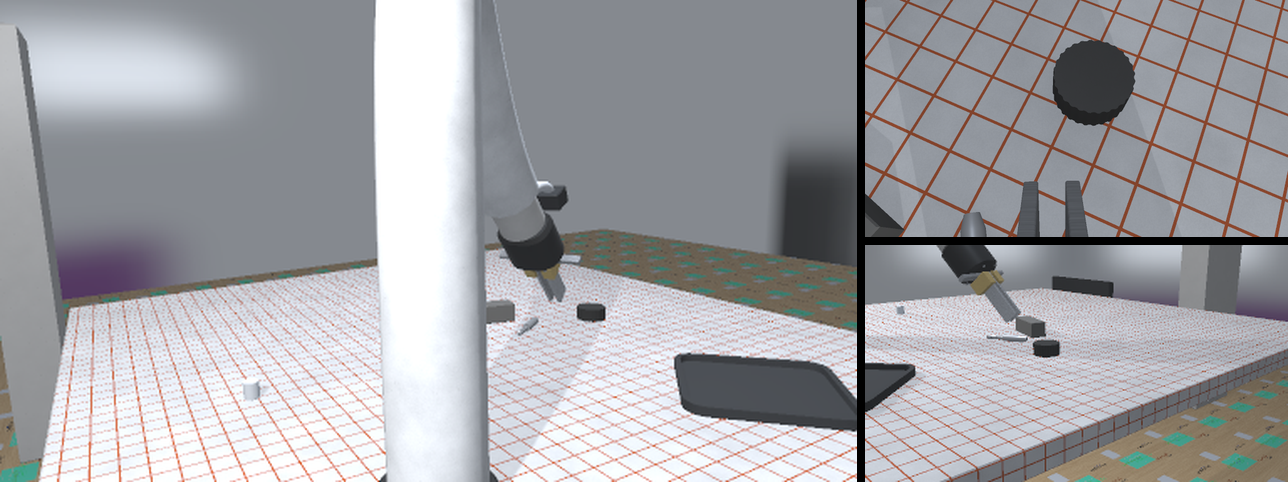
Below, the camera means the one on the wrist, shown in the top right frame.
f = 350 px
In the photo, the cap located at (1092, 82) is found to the right of the gripper.
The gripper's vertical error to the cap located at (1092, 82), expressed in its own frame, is 28 mm up.
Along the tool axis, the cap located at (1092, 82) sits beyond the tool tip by 63 mm.
